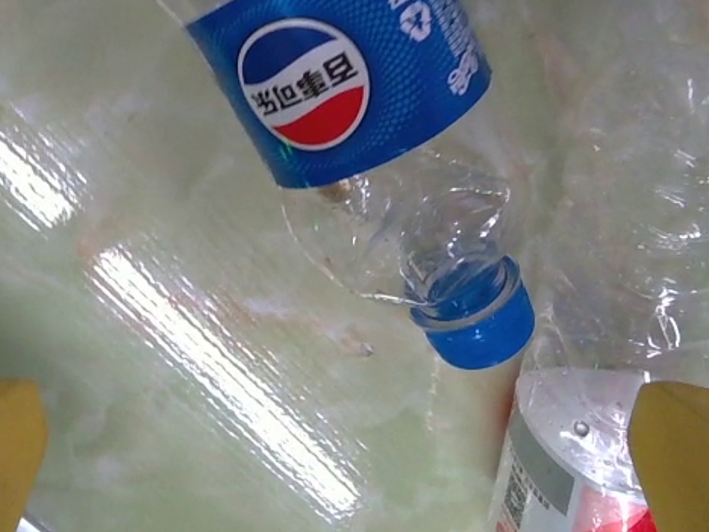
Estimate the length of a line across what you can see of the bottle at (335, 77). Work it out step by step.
True span ~ 5.1 cm
Edge pixels: (239, 118), (467, 23)
Span in the image = sqrt((467 - 239)**2 + (118 - 23)**2) = 247 px
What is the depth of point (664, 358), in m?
0.21
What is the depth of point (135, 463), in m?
0.19
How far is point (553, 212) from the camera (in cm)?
18.7
